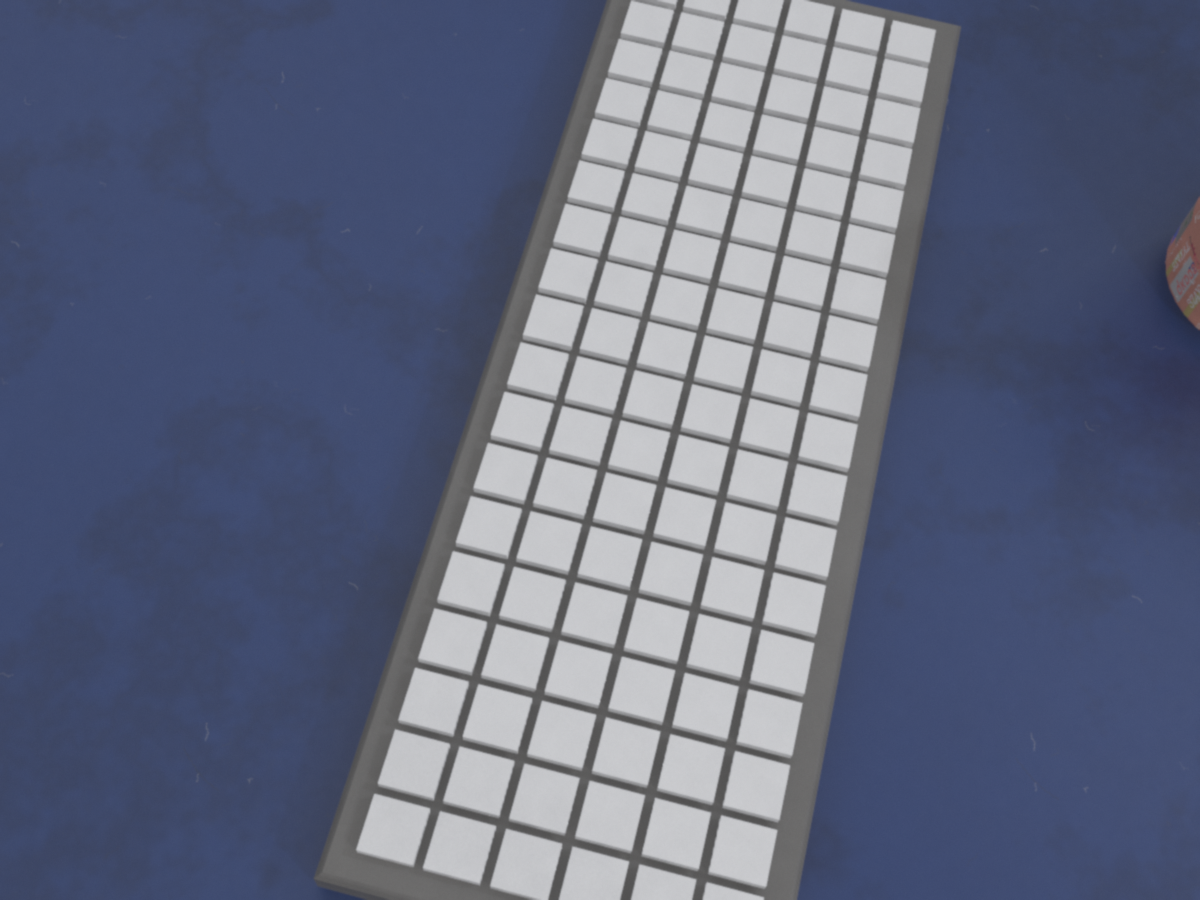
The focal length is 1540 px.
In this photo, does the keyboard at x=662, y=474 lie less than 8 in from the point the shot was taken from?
no
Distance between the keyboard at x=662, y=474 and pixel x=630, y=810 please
roughly 4.2 in
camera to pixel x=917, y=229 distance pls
I'd estimate 20.8 in.
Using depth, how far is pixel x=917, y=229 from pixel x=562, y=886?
10.0 in or so.
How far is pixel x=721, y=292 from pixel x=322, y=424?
About 5.4 in apart.
